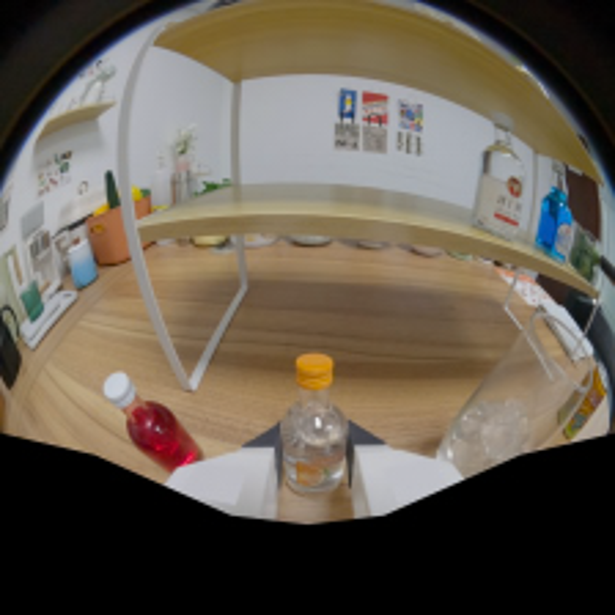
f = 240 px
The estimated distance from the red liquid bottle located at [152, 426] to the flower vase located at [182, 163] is 55.4 in.
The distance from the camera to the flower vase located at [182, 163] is 39.9 in.
